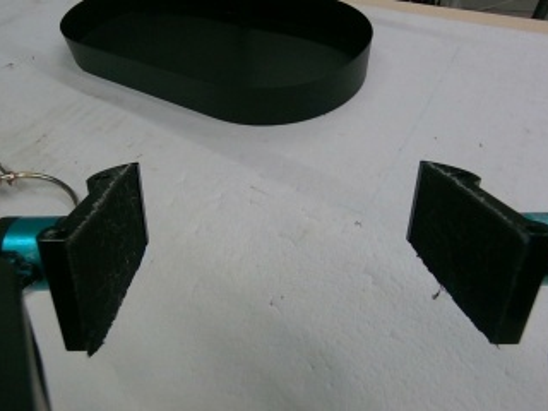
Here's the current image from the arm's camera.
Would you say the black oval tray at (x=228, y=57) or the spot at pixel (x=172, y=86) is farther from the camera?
the black oval tray at (x=228, y=57)
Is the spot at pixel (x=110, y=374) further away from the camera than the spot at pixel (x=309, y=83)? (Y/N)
N
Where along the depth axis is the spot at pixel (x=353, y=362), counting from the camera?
around 15.2 cm
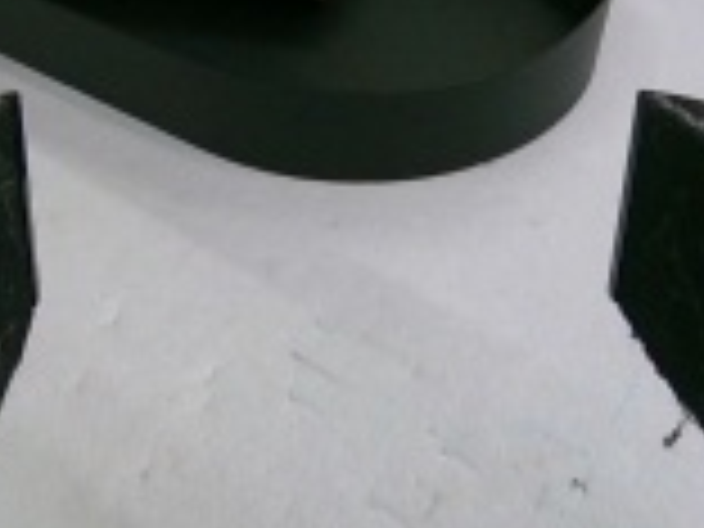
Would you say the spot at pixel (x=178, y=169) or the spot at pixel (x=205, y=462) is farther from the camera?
the spot at pixel (x=178, y=169)
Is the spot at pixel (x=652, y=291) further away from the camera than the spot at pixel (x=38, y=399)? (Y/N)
N
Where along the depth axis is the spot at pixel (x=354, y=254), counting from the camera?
around 24.2 cm
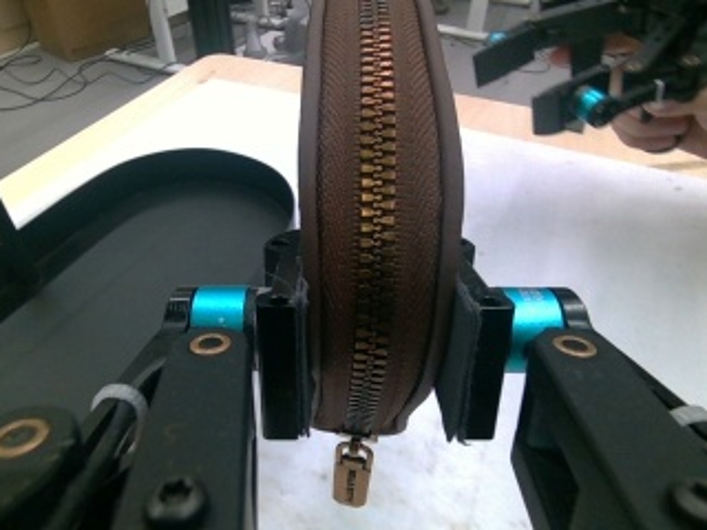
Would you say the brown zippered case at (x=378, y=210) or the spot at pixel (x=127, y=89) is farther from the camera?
the spot at pixel (x=127, y=89)
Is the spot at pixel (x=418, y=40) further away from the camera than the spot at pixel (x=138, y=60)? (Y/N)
N
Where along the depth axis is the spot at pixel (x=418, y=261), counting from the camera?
around 8.3 cm
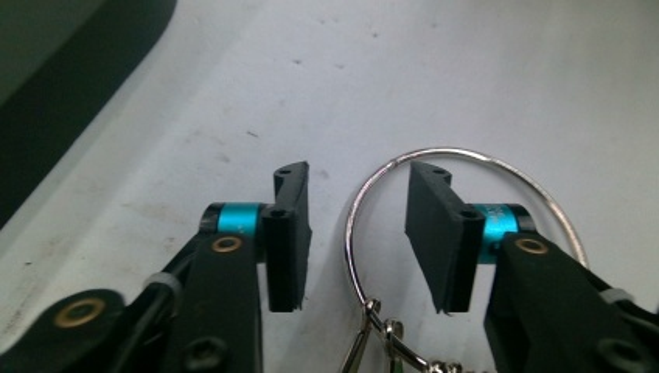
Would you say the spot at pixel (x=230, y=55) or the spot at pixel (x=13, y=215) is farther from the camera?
the spot at pixel (x=230, y=55)
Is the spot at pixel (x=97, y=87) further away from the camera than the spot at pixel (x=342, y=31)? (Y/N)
N
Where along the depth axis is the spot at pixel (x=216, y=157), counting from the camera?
around 12.9 cm
